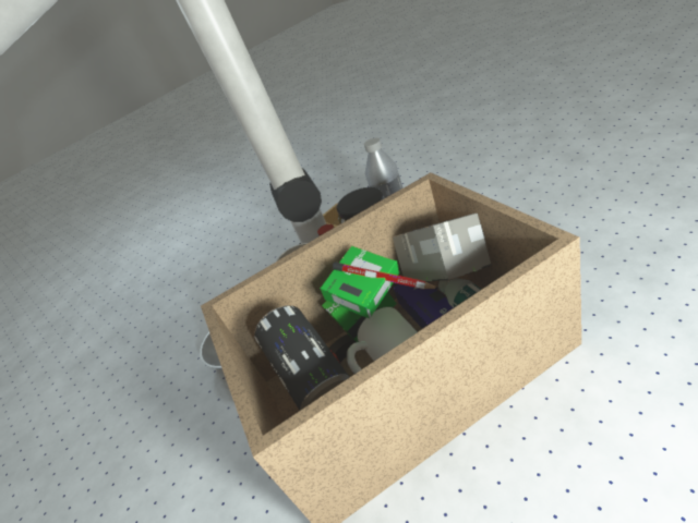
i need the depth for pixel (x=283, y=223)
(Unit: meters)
1.052 m
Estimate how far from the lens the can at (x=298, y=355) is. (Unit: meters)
0.489 m
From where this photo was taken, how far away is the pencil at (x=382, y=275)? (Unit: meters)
0.560 m
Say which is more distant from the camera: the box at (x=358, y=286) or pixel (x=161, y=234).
pixel (x=161, y=234)
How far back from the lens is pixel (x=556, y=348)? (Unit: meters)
0.526 m
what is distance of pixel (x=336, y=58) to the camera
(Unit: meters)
2.249 m
